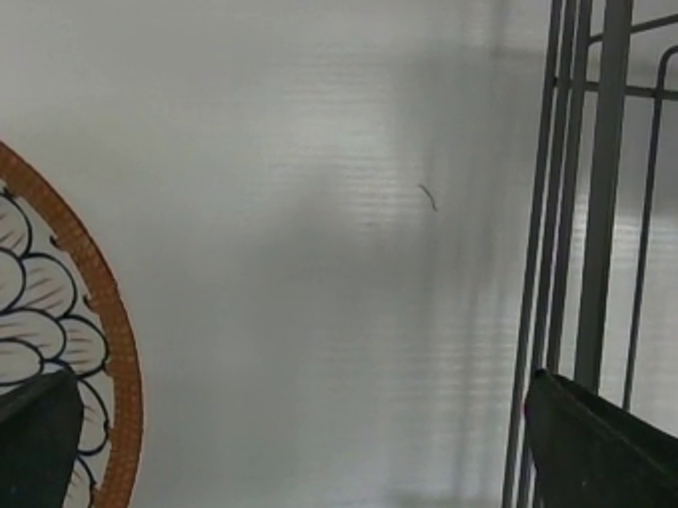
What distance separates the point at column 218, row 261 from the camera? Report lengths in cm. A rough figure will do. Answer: I'd say 28 centimeters.
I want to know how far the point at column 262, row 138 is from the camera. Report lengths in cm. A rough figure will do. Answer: Maybe 28 centimeters.
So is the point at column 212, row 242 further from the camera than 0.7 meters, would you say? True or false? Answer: False
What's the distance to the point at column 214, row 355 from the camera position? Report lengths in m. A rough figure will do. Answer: I'd estimate 0.28 meters.
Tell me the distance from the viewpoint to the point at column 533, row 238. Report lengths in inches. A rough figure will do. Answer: 11 inches.
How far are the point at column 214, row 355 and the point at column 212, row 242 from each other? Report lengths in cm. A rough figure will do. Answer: Straight line: 4 centimeters.
